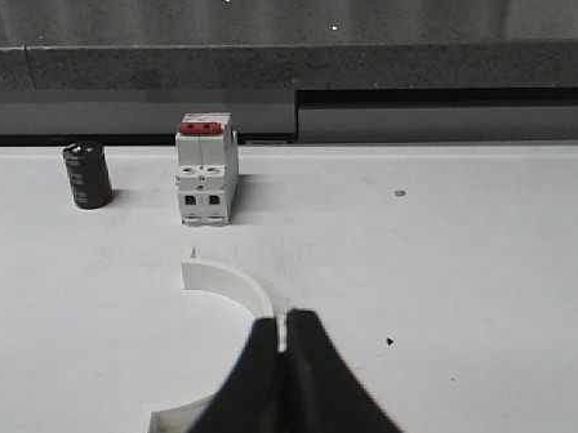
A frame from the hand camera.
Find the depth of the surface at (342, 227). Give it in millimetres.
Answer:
466 mm
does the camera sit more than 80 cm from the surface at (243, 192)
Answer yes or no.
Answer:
No
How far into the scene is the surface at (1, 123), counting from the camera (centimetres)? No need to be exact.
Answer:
58 cm
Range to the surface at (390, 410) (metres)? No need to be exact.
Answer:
0.32 m
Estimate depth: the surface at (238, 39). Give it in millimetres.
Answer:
540 mm
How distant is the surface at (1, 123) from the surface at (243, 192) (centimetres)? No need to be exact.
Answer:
25 cm
